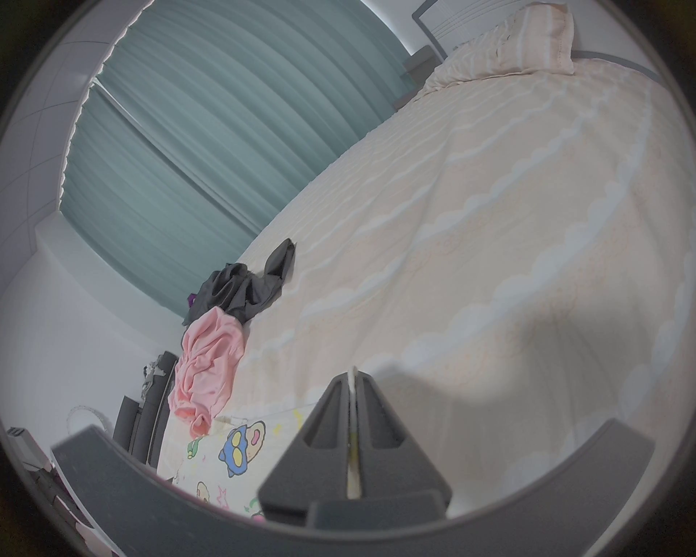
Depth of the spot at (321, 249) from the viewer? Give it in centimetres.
26.5 centimetres
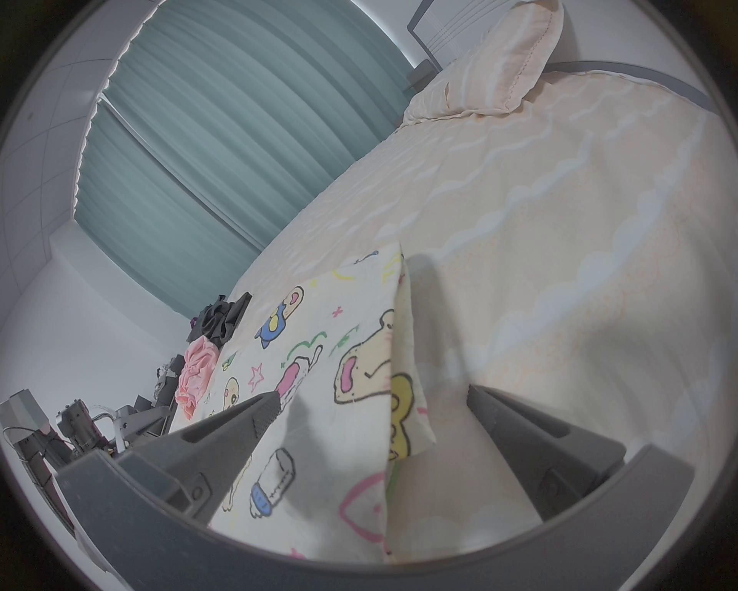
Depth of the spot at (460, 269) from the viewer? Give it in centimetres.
11.7 centimetres
